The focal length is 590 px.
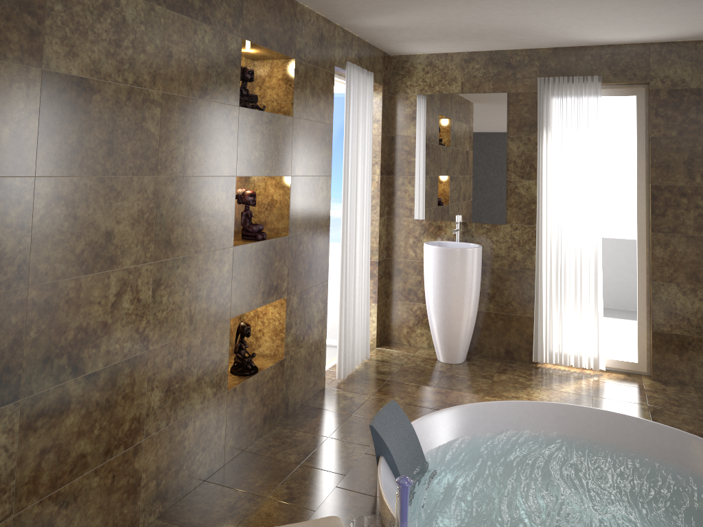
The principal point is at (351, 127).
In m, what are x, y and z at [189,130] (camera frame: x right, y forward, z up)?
(-0.73, 2.68, -0.02)

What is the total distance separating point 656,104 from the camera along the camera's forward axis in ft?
14.6

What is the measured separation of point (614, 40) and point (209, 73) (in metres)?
3.13

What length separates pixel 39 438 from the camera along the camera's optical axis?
196 centimetres

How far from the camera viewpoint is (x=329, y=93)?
13.4 feet

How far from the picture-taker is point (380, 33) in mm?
4463

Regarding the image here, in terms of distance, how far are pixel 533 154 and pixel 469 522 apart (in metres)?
2.92

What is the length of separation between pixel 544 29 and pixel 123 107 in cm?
300

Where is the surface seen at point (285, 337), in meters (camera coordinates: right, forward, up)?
(-0.39, 3.51, -1.25)

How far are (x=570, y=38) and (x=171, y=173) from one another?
3184mm

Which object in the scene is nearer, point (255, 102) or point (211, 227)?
point (211, 227)

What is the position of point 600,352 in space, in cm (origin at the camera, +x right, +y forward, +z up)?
(187, 447, -170)

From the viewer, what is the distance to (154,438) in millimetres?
2473

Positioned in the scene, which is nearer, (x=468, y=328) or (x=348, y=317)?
(x=348, y=317)

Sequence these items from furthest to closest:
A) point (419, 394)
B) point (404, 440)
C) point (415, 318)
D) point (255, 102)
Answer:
point (415, 318)
point (419, 394)
point (255, 102)
point (404, 440)

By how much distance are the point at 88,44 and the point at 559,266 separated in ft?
12.5

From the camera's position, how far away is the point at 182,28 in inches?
104

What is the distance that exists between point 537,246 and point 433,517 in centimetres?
261

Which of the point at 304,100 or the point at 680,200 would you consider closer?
the point at 304,100

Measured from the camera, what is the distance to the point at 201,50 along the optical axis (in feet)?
9.08

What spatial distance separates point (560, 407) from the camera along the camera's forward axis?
3291mm

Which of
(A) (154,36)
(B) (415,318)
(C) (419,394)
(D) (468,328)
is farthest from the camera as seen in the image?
(B) (415,318)

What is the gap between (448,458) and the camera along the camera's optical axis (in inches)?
114
